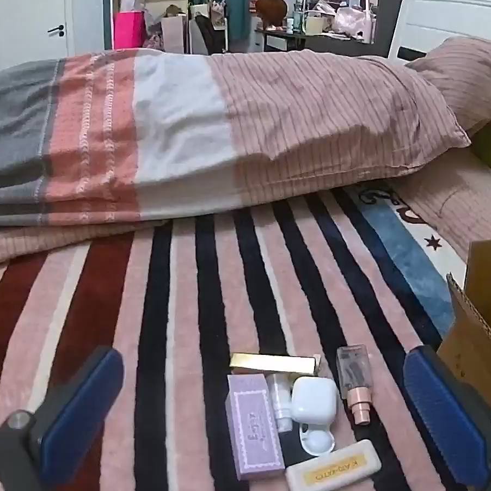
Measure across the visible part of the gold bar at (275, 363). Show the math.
Physical size ~ 9.1 cm
Endpoints: (230, 361), (318, 366)
Apparent size = sqrt((318 - 230)**2 + (366 - 361)**2) = 88 px
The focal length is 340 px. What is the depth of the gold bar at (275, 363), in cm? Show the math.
Distance from the camera = focal length * physical size / apparent size = 340 * 9.1 / 88 = 35.2 cm
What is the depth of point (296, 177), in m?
0.550
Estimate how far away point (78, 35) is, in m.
2.144
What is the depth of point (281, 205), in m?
0.624
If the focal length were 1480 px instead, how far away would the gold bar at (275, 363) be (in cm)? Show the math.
Distance from the camera = focal length * physical size / apparent size = 1480 * 9.1 / 88 = 153.0 cm
